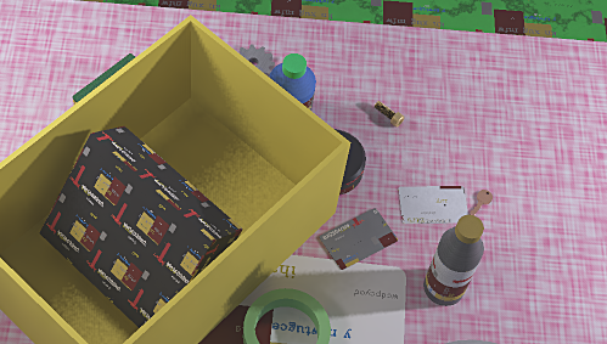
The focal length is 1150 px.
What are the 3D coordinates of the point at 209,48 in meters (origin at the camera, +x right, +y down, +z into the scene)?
(-0.115, -0.152, 1.396)

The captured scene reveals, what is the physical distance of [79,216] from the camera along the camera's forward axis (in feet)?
4.367

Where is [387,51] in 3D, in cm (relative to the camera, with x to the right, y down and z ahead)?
(11.7, -16.8, 160.1)

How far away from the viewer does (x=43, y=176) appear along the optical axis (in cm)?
134.9

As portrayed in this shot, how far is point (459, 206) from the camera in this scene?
1.483 metres

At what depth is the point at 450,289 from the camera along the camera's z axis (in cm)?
137.0

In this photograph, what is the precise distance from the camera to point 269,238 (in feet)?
4.297

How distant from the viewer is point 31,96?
151.4 cm

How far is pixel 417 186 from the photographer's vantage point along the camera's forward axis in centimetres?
149.2

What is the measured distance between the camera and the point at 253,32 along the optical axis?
1.599 meters

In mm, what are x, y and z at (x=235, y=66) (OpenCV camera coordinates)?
(-82, -128, 1380)

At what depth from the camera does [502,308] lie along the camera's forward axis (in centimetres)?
141.6
